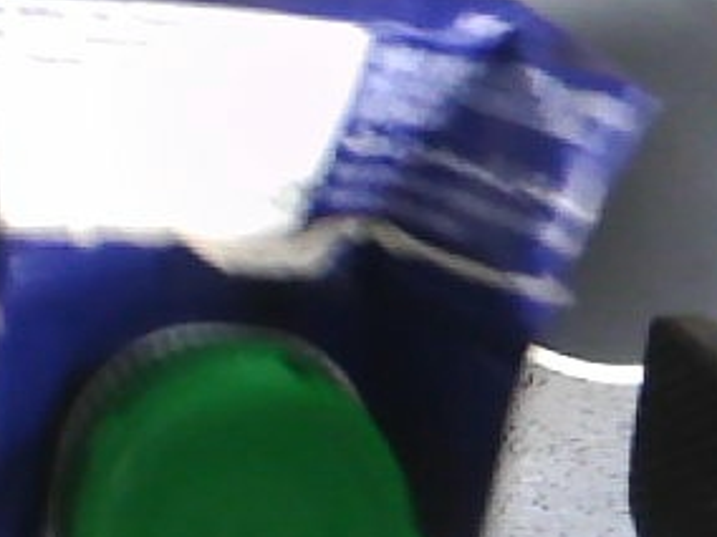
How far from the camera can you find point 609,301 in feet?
0.93

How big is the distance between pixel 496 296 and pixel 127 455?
0.126ft

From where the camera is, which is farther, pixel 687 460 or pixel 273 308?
pixel 273 308

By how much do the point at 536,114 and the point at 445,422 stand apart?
0.104 feet

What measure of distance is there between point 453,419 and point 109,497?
0.112ft

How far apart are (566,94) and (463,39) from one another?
1.2cm

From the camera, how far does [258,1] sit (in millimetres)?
118

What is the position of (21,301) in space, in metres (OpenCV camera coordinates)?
(-0.031, 0.003, 0.115)

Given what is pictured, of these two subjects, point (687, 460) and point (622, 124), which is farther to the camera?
point (622, 124)

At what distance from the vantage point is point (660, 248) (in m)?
0.27

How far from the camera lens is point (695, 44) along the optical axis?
0.832ft

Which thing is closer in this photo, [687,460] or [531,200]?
[687,460]

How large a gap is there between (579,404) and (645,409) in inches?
8.98

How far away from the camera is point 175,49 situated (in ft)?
0.38

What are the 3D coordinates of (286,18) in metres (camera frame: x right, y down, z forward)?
(-0.007, -0.024, 0.117)

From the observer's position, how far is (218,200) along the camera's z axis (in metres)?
0.12

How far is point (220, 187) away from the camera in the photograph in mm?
122

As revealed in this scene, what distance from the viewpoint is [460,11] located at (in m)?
0.12

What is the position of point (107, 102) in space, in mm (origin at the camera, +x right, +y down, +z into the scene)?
(-24, -16, 115)

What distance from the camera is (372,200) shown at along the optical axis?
0.422 ft
